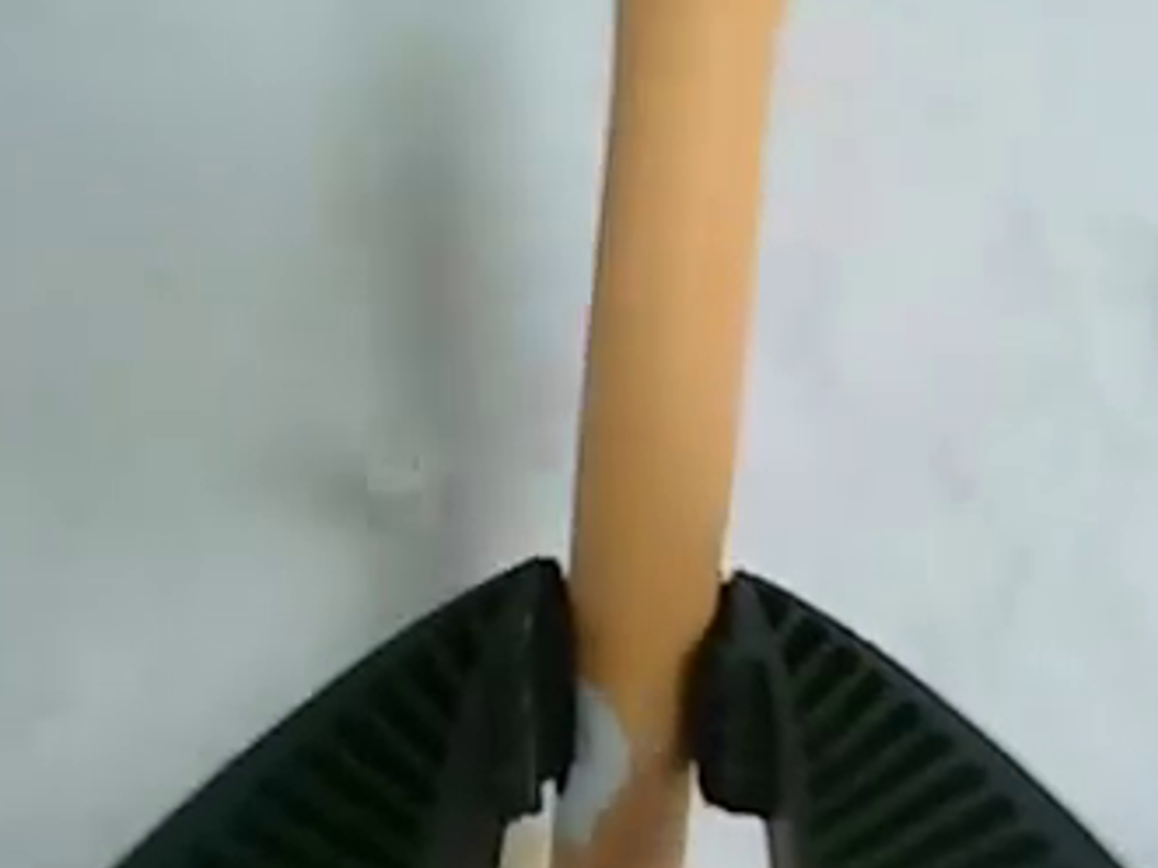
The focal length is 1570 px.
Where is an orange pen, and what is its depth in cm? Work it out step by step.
Location: (676, 173)
Opposite edges: (579, 446), (736, 458)
Apparent size = √((736 - 579)² + (458 - 446)²) = 157 px
True size ≈ 1.3 cm
Depth = focal length · true size / apparent size = 1570 · 1.3 / 157 = 13.0 cm
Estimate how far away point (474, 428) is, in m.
0.151
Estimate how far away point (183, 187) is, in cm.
14.7
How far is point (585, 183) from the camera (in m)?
0.146
